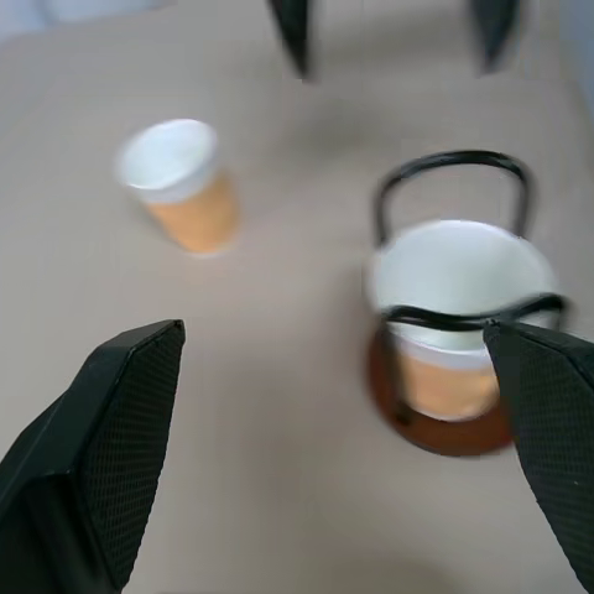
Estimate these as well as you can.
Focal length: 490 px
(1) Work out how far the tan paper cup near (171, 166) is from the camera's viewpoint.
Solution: Approximately 33.7 cm.
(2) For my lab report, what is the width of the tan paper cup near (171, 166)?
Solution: Approximately 6.1 cm.
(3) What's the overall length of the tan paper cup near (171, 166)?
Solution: Approximately 10.0 cm.
